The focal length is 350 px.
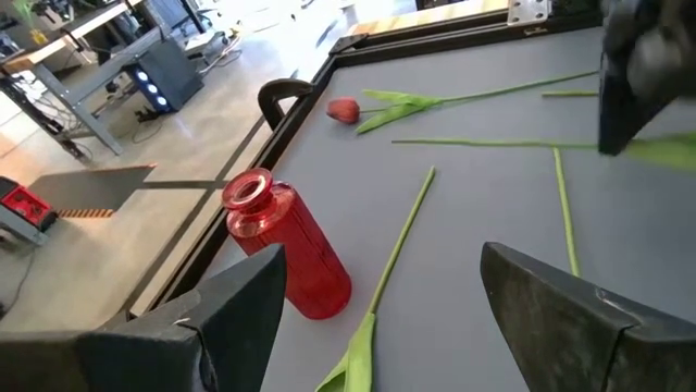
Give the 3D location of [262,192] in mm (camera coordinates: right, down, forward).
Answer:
(-54, -4, 216)

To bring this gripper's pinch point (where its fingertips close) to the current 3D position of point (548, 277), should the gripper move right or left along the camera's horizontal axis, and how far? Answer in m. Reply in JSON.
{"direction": "right", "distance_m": 0.035}

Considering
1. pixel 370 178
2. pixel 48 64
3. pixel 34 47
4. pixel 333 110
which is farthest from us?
pixel 48 64

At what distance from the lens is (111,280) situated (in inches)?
69.16

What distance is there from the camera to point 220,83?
3227 mm

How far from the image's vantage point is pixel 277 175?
45.5 centimetres

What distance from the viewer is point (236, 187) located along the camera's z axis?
22.6cm

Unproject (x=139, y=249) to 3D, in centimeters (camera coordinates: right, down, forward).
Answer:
(-112.1, 26.8, 185.0)

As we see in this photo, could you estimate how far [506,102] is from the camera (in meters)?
0.40

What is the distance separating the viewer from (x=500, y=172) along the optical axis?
336 millimetres

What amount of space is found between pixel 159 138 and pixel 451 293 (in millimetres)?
3063

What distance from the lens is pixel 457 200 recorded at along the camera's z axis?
0.33m

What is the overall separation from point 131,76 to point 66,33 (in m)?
0.48

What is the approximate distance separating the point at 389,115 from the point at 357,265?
21.9 cm

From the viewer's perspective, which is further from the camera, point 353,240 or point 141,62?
point 141,62

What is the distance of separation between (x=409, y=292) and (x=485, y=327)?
2.44 inches

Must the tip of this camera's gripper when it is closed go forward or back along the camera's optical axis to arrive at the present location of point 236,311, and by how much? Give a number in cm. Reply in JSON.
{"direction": "back", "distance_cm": 3.9}

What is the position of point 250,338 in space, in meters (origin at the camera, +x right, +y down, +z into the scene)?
(-0.023, 0.031, 0.078)

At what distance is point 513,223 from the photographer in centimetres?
29.3

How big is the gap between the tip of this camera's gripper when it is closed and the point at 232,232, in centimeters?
14.6

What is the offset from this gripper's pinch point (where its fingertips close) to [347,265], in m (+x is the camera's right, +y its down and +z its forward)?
(-0.014, 0.041, 0.212)

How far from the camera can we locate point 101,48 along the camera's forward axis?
299.3cm

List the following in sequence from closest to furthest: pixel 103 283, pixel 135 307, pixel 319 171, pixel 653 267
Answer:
pixel 653 267
pixel 319 171
pixel 135 307
pixel 103 283

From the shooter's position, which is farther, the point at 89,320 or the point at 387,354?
the point at 89,320

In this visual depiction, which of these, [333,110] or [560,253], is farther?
[333,110]

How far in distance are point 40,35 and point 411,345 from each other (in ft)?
11.33

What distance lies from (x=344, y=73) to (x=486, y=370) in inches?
19.79
